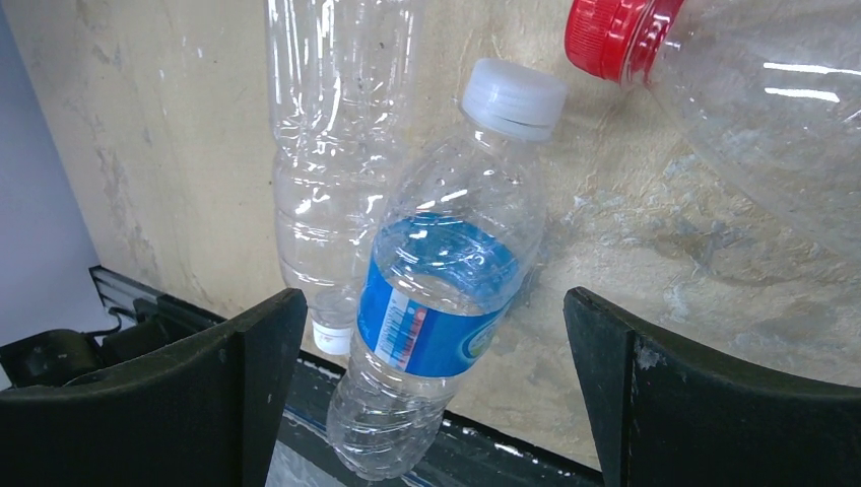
The red cap at (x=596, y=50) gets reached by a sideways scan starting at the image centre if the scan goes which way, right or left?
right
A graduated filter darkens the photo progressively toward its bottom edge. Which of the blue-labelled bottle at (x=461, y=228) or the red cap at (x=596, y=50) gets darkened more?
the blue-labelled bottle
If the blue-labelled bottle at (x=461, y=228) were nudged slightly to the left from the camera's view, would the blue-labelled bottle at (x=461, y=228) and the red cap at (x=596, y=50) end up closer together or further apart?
further apart
Using screen coordinates where y increases downward, is the dy needed to move a cursor from the blue-labelled bottle at (x=461, y=228) to the red cap at (x=596, y=50) positive or negative?
negative
